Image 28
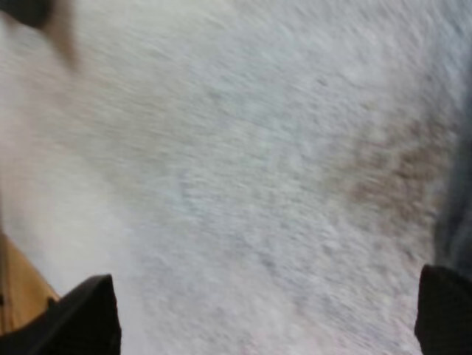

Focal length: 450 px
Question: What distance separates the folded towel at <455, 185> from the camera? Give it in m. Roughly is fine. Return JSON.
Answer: {"result_m": 0.14}

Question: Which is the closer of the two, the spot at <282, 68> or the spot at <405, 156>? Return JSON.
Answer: {"result": "spot at <405, 156>"}

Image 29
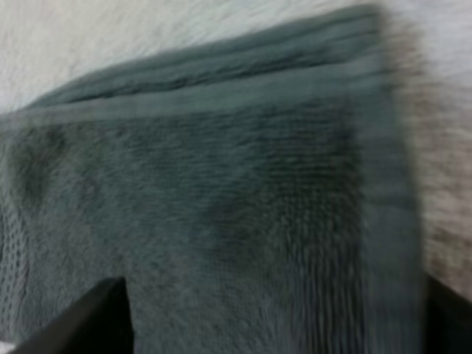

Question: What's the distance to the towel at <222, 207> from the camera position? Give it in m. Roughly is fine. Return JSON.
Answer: {"result_m": 0.14}

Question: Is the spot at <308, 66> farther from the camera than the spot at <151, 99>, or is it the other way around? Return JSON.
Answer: {"result": "spot at <151, 99>"}

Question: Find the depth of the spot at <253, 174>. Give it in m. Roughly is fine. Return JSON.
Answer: {"result_m": 0.13}

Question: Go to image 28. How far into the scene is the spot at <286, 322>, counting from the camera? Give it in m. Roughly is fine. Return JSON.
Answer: {"result_m": 0.21}

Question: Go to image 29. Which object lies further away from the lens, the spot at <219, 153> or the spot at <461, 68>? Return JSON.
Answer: {"result": "spot at <219, 153>"}

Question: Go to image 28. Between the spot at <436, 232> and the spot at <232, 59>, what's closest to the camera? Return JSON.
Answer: {"result": "spot at <436, 232>"}

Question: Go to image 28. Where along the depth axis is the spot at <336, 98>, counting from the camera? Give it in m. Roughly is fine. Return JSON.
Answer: {"result_m": 0.17}

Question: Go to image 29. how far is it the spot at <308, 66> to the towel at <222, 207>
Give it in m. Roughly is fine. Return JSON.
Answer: {"result_m": 0.05}

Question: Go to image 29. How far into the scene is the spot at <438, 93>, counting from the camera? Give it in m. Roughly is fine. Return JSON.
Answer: {"result_m": 0.10}

